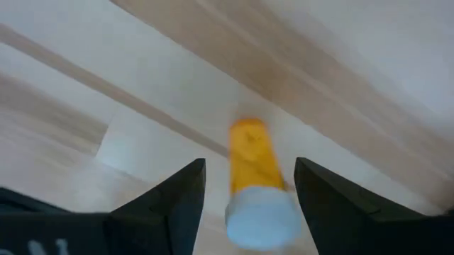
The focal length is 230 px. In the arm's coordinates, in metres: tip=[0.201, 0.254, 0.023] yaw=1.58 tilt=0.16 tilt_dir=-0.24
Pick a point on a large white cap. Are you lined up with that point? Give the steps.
Large white cap: pixel (264, 216)
Going straight down, the gripper lands at: (252, 168)
Error right in the picture ~ 0.004 m
Error up in the picture ~ 0.000 m
Picture right, in the arm's axes = (cos(yaw), sin(yaw)) = (cos(1.58), sin(1.58)) = (-0.009, 1.000)
Picture up, in the arm's axes = (-sin(yaw), cos(yaw)) = (-1.000, -0.009)
Move = error right * picture right + error up * picture up = 0.004 * (-0.009, 1.000) + 0.000 * (-1.000, -0.009) = (0.000, 0.004) m
Goal = tip + move = (0.201, 0.254) + (0.000, 0.004) = (0.201, 0.258) m
Distance to move = sqrt(0.000**2 + 0.004**2) = 0.004 m
Lined up (within 0.02 m)? 0.004 < 0.02, so yes
